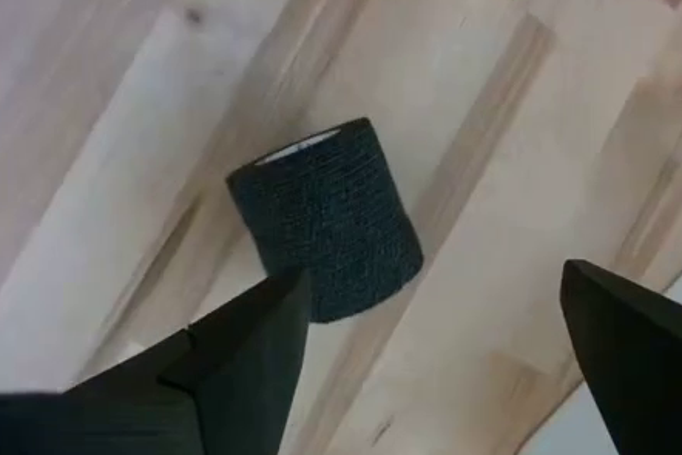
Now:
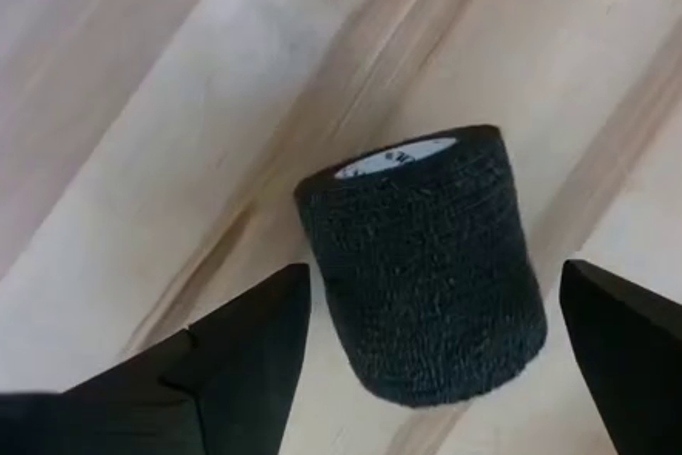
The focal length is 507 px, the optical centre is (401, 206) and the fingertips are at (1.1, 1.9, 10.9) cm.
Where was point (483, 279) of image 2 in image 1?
[361, 225]
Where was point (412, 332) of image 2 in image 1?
[315, 268]
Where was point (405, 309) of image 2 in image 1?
[307, 251]
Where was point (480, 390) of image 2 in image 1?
[369, 305]
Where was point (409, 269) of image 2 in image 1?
[306, 222]
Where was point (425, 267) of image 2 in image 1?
[317, 219]
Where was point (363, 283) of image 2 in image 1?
[277, 236]
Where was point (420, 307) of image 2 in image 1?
[317, 248]
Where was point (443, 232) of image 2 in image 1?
[327, 193]
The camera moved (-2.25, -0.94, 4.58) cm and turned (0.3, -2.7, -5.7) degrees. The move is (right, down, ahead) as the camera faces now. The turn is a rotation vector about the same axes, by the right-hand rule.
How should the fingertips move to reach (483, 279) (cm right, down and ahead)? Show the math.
Match in image 1: (361, 225)
Lens distortion: small
Without the rotation = (361, 225) rotated by (-0.3, 2.7, 5.7) degrees = (383, 225)
Disparity in x = 383 − 483 = -100 px
Pixels from centre = 383 − 401 = -18 px
Depth = (focal length × move right − pixels from centre × move ahead) ÷ disparity = (507 × (-2.25) − (-18) × 4.58) ÷ (-100) = (-1140.75 − (-82.44)) ÷ (-100) = -1058.31 ÷ (-100) = 10.6 cm
Right of the camera = (x − centre x) × depth ÷ focal length = (483 − 401) × 10.6 ÷ 507 = 1.7 cm
Down from the camera = (y − centre y) × depth ÷ focal length = (279 − 206) × 10.6 ÷ 507 = 1.5 cm
From the fingertips = (right, down, depth) − fingertips = (1.7, 1.5, 10.6) − (1.1, 1.9, 10.9) = (0.6, -0.4, -0.3) cm
Between the fingers? yes
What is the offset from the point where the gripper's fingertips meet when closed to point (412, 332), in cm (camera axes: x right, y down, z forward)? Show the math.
Match in image 1: (315, 268)
Lens distortion: small
Without the rotation = (315, 268) rotated by (-0.3, 2.7, 5.7) degrees = (334, 263)
Disparity in x = 334 − 412 = -78 px
Pixels from centre = 334 − 401 = -67 px
Depth = (focal length × move right − pixels from centre × move ahead) ÷ disparity = (507 × (-2.25) − (-67) × 4.58) ÷ (-78) = (-1140.75 − (-306.86)) ÷ (-78) = -833.89 ÷ (-78) = 10.7 cm
Right of the camera = (x − centre x) × depth ÷ focal length = (412 − 401) × 10.7 ÷ 507 = 0.2 cm
Down from the camera = (y − centre y) × depth ÷ focal length = (332 − 206) × 10.7 ÷ 507 = 2.7 cm
From the fingertips = (right, down, depth) − fingertips = (0.2, 2.7, 10.7) − (1.1, 1.9, 10.9) = (-0.9, 0.8, -0.2) cm
Between the fingers? yes
